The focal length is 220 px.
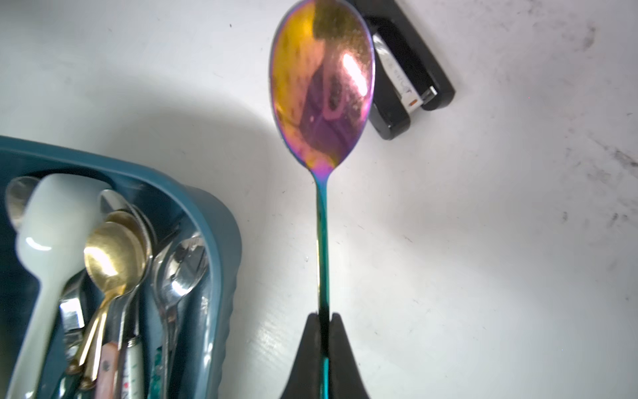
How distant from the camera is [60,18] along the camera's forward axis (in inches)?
6.21

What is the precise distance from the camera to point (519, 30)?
0.569 ft

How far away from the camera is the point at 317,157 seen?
93 mm

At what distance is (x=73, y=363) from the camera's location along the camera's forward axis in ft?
0.48

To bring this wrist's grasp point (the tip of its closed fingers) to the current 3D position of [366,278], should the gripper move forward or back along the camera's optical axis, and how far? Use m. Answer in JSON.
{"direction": "forward", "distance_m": 0.076}

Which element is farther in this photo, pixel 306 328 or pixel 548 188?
pixel 548 188

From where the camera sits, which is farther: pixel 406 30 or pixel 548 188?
pixel 548 188

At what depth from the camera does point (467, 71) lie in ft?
0.56

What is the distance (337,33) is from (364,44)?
1.2 cm

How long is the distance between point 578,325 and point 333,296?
0.651ft

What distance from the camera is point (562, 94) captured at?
17.6 cm

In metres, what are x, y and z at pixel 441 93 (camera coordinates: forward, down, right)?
(0.149, -0.065, 0.082)

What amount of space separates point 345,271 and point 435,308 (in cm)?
7.6

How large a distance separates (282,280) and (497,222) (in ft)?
0.56

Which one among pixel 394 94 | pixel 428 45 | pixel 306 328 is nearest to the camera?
pixel 306 328

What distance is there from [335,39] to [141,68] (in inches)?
6.08

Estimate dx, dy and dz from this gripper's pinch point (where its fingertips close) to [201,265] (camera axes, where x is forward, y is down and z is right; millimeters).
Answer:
(56, -9, -80)

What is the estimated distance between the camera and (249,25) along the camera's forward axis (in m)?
0.16

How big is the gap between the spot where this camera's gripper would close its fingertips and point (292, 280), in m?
0.08

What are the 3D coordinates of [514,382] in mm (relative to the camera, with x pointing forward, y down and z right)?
(177, 137, 156)

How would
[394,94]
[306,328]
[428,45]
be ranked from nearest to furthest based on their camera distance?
1. [306,328]
2. [394,94]
3. [428,45]

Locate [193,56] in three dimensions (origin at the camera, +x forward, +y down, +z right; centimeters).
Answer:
(16.2, -9.6, -9.0)

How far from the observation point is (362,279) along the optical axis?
0.560 ft

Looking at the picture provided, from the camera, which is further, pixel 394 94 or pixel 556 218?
pixel 556 218

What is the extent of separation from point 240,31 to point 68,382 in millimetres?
248

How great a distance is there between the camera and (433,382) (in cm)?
17.5

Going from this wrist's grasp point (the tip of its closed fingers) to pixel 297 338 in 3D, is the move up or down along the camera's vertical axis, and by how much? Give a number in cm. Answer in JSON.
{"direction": "down", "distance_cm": 4.8}
